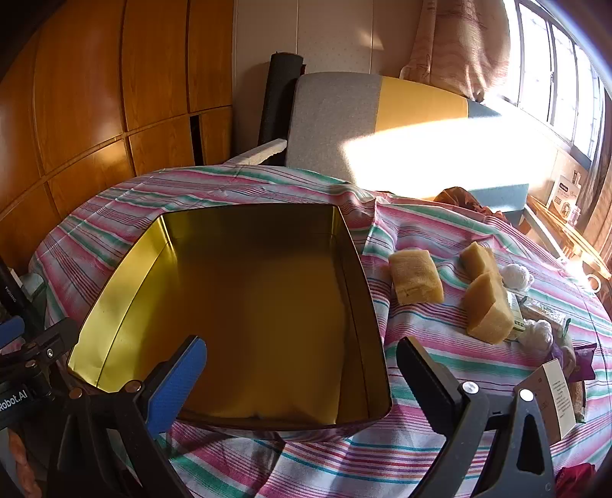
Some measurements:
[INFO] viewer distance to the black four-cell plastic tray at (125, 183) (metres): No black four-cell plastic tray in view.
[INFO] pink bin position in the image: No pink bin visible.
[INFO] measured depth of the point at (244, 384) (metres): 0.187
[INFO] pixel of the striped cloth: (440, 345)
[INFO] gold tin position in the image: (245, 307)
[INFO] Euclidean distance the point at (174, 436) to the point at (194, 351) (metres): 0.125
